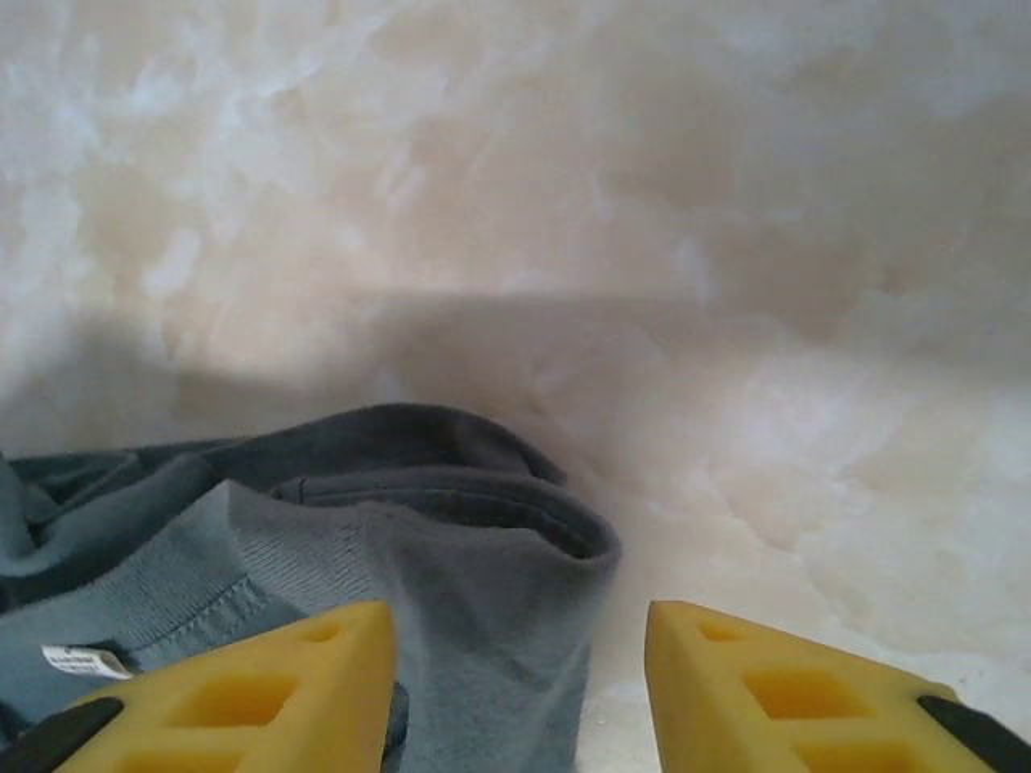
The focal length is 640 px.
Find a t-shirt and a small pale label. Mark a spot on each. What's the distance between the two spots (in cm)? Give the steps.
T-shirt: pixel (453, 564), depth ≈ 11.5 cm
Small pale label: pixel (86, 661), depth ≈ 15.5 cm
Difference across the image ≈ 10.1 cm
Depth difference = 15.5 − 11.5 = 4.0 cm
Straight-line distance = √(difference across the image² + depth difference²) = √(10.1² + 4.0²) = 10.9 cm
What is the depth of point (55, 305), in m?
0.21
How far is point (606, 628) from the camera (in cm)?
16.1
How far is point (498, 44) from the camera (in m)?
0.17
